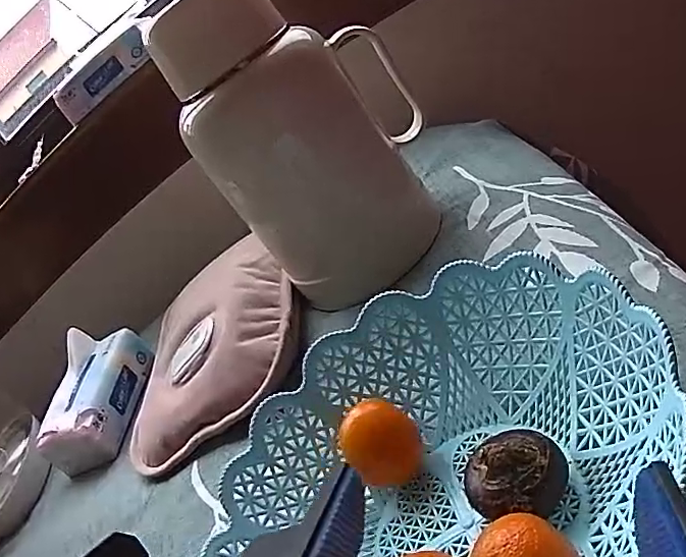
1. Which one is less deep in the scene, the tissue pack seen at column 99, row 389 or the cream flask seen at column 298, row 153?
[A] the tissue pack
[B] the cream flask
[B] the cream flask
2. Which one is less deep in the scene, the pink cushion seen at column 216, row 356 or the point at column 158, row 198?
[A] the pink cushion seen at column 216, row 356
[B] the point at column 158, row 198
[A] the pink cushion seen at column 216, row 356
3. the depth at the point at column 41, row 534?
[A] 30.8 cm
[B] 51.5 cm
[B] 51.5 cm
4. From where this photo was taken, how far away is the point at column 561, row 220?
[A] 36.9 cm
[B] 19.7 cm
[A] 36.9 cm
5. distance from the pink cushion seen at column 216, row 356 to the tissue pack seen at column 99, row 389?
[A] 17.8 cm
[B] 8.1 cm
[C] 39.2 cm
[A] 17.8 cm
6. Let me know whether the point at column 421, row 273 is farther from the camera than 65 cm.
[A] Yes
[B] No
[B] No
